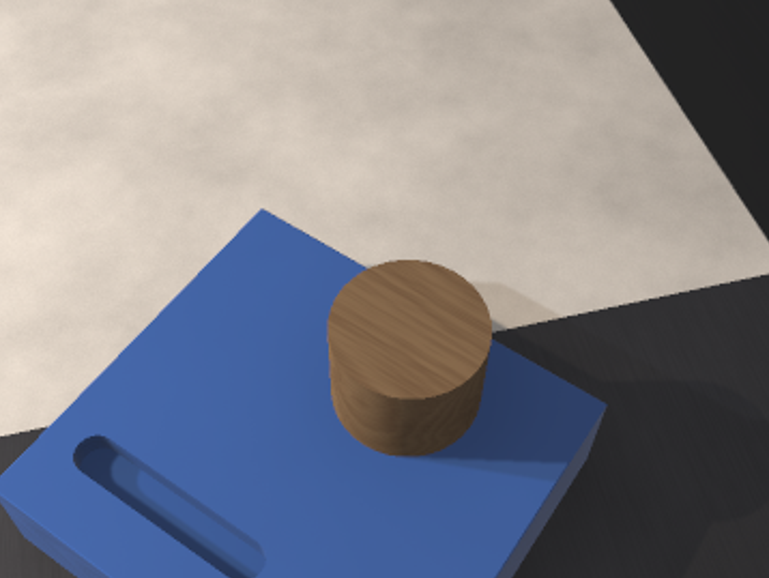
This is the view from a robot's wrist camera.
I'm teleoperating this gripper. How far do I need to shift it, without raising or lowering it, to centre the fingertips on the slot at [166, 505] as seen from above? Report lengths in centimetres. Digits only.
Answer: 12.8
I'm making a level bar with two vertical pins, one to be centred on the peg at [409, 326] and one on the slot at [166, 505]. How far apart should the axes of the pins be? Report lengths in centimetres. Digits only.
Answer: 8.9
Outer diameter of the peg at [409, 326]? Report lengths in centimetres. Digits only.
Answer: 5.2
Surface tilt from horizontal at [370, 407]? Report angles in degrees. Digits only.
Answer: 90
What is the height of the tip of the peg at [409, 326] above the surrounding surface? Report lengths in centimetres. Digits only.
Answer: 4.0
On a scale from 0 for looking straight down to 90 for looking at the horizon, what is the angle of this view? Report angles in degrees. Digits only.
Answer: 34
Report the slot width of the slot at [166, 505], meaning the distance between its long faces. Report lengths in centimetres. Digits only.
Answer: 1.4
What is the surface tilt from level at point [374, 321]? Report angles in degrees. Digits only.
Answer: 0
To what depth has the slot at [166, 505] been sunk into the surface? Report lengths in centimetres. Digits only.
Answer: 1.0
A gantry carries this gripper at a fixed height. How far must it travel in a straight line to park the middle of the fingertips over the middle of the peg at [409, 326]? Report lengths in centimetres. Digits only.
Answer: 15.2
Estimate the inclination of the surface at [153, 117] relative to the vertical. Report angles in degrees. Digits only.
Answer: 90
